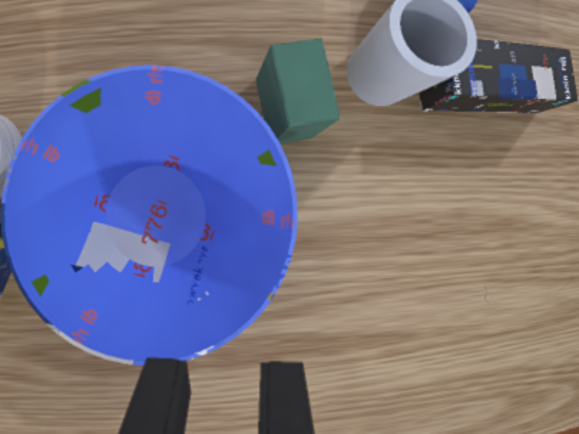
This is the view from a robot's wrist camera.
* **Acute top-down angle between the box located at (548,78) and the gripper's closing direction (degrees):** 5
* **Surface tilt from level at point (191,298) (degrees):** 51
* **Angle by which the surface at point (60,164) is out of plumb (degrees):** 36
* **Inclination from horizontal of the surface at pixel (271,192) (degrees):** 61
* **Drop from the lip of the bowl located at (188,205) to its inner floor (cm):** 4.8
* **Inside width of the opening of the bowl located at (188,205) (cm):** 11.3
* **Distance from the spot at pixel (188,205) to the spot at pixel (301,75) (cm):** 8.3
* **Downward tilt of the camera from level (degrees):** 80
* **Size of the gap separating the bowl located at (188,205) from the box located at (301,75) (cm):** 0.6
